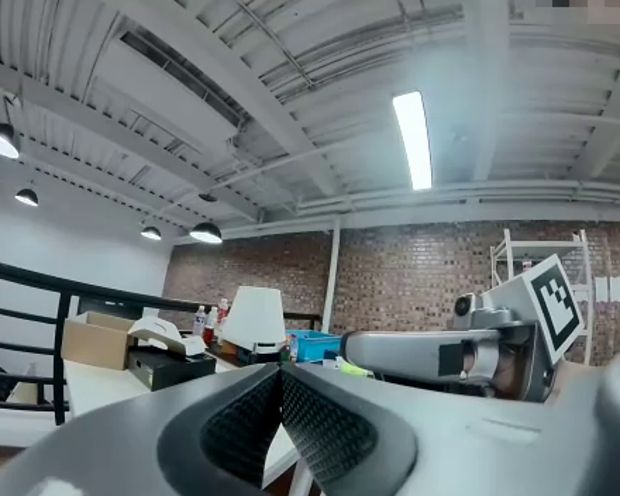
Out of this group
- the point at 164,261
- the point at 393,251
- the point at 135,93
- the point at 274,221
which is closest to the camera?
the point at 135,93

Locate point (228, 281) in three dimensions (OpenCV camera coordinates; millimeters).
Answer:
(-1742, 715, 4333)

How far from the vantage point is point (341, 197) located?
3.01 meters

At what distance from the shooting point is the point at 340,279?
3.28 meters

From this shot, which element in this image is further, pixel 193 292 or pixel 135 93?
pixel 193 292

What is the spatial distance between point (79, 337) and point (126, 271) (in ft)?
17.68

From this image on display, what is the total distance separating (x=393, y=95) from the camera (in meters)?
1.23

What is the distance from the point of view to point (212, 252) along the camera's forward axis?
4.91 m

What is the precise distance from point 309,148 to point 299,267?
195.5 cm

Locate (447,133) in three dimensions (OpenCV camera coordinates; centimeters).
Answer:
(151.6, -123.9, 203.8)

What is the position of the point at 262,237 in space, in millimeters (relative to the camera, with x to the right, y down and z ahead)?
(-957, -223, 4265)

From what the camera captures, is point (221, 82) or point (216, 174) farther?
point (216, 174)

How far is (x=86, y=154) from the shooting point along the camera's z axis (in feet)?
7.87

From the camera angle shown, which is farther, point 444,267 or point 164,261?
point 164,261

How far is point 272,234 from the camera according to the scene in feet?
13.65

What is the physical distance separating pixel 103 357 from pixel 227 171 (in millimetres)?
3258

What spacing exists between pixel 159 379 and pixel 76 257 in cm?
545.9

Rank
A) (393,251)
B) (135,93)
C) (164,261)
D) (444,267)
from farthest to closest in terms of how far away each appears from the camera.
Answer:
(164,261)
(393,251)
(444,267)
(135,93)

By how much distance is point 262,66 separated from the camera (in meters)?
1.56

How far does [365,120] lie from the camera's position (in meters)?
2.12

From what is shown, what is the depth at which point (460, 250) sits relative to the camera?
8.589 feet

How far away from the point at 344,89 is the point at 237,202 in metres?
2.79

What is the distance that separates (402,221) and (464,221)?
860mm
